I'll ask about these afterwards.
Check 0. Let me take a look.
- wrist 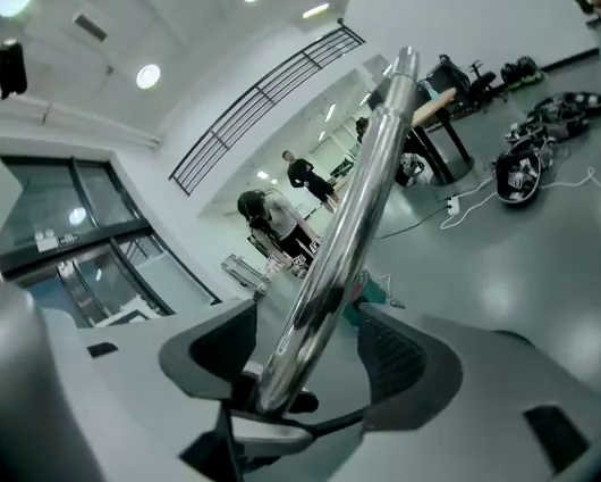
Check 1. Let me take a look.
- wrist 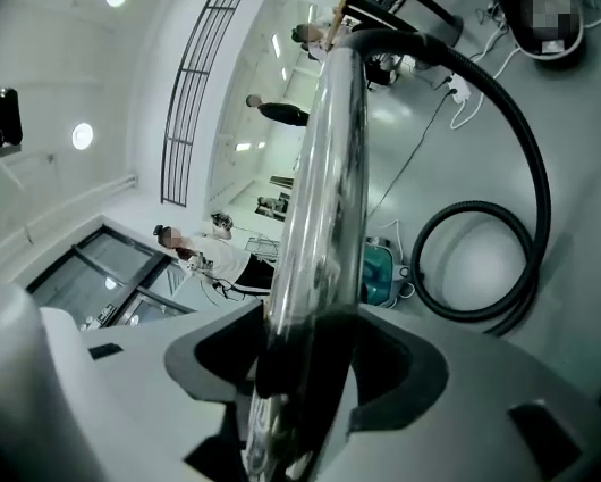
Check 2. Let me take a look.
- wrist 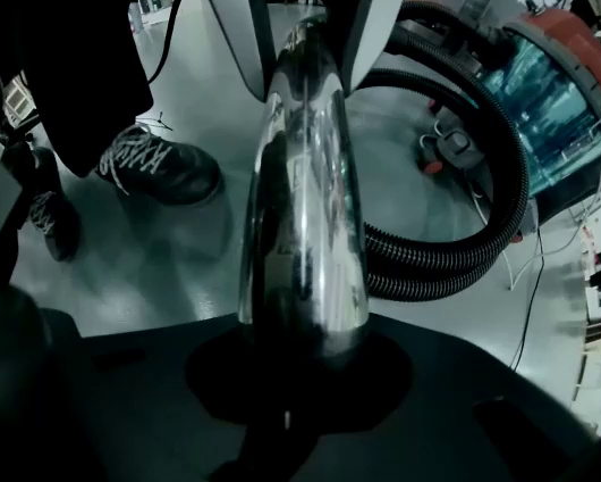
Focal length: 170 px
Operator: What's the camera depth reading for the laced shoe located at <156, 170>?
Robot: 18 cm
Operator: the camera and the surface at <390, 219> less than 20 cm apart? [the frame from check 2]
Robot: no
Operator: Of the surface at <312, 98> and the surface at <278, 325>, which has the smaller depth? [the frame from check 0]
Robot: the surface at <278, 325>
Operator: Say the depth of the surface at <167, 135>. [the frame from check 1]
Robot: 285 cm
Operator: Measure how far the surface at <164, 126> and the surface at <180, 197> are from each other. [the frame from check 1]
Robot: 171 cm
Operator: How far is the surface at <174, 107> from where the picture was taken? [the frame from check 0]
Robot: 308 cm
